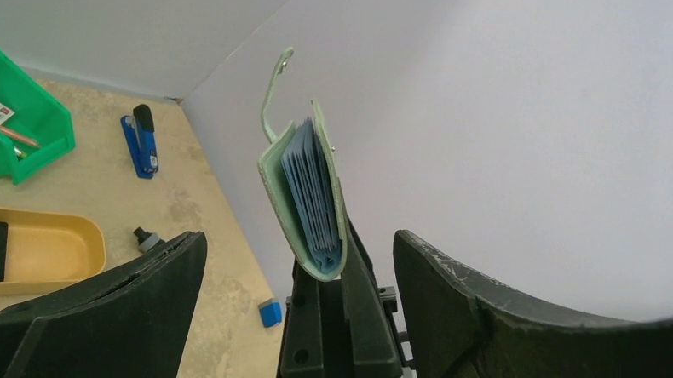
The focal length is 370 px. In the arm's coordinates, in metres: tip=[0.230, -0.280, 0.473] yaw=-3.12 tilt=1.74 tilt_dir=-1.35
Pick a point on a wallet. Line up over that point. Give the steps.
Wallet: pixel (297, 171)
Where the gripper would land: below the picture
Offset right in the picture ≈ -0.009 m
Offset up in the picture ≈ 0.034 m
Picture right, in the arm's axes = (cos(yaw), sin(yaw)) = (cos(-3.12), sin(-3.12)) = (-1.000, -0.022)
Picture up, in the arm's axes = (-sin(yaw), cos(yaw)) = (0.022, -1.000)
Move = offset right × picture right + offset up × picture up = -0.009 × (-1.000, -0.022) + 0.034 × (0.022, -1.000) = (0.010, -0.034) m
Target = tip + move = (0.230, -0.280) + (0.010, -0.034) = (0.240, -0.314) m
Distance to move = √(0.010² + (-0.034)²) = 0.035 m
Lined up to begin with (within 0.02 m)? 0.035 ≥ 0.02, so no
